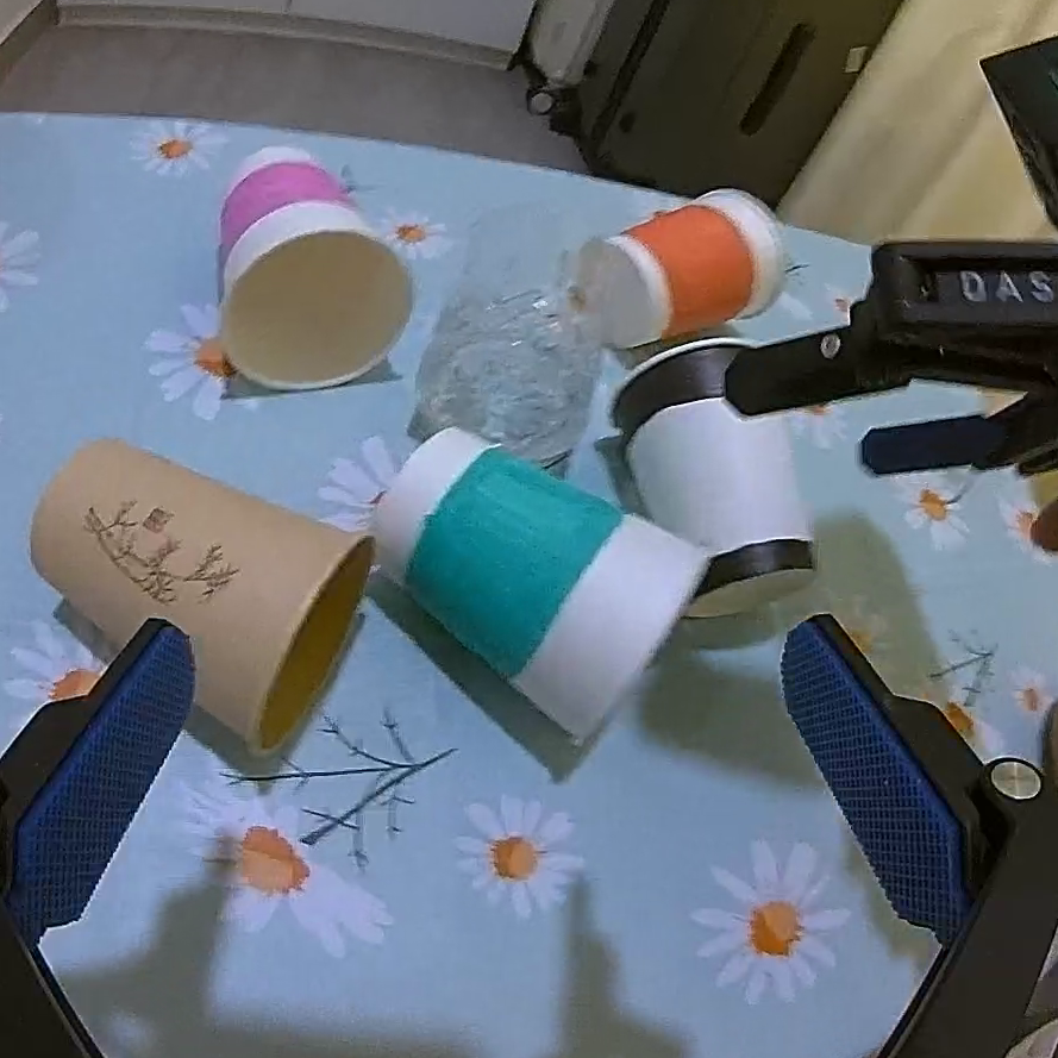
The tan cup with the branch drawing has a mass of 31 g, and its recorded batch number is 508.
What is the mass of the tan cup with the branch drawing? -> The mass of the tan cup with the branch drawing is 31 g.
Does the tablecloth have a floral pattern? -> Yes, the tablecloth has a floral pattern.
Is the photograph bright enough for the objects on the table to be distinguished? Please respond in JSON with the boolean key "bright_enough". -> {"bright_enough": true}
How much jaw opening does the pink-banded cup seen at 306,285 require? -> 0.069m
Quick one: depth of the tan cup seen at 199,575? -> 0.168m
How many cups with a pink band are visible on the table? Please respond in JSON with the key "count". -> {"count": 1}
